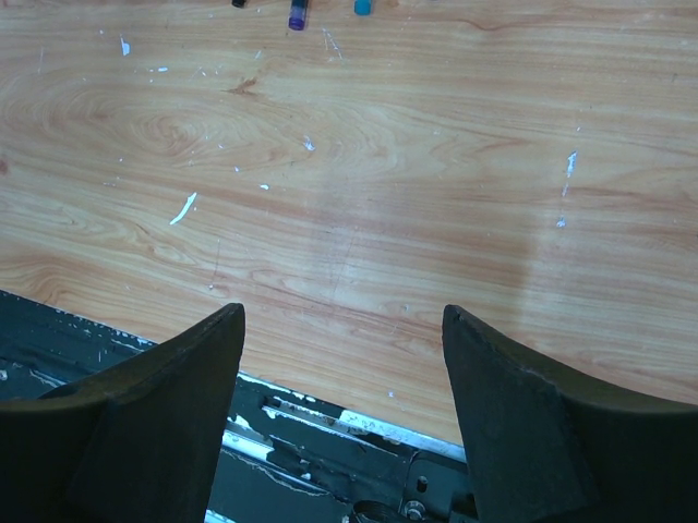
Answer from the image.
<question>With the spot at pixel (x=504, y=393) as zero, what's the depth of the spot at pixel (x=522, y=170)?</question>
<answer>5.8 inches.</answer>
<question>distance camera the spot at pixel (x=316, y=106)</question>
<answer>11.0 inches.</answer>
<question>I'm trying to figure out if the spot at pixel (x=265, y=201) or the spot at pixel (x=68, y=55) is closer to the camera. Which?</question>
<answer>The spot at pixel (x=265, y=201).</answer>
<question>Distance between the spot at pixel (x=504, y=393) and the spot at pixel (x=316, y=106) please</question>
<answer>9.2 inches.</answer>
<question>How far does the spot at pixel (x=288, y=286) lie from the point of view of this shot?</question>
<answer>11.6 inches.</answer>
<question>What's the depth of the spot at pixel (x=654, y=356) in this frame?</question>
<answer>8.8 inches.</answer>
<question>Distance between the spot at pixel (x=265, y=201) and the spot at pixel (x=654, y=356) please</question>
<answer>9.9 inches.</answer>
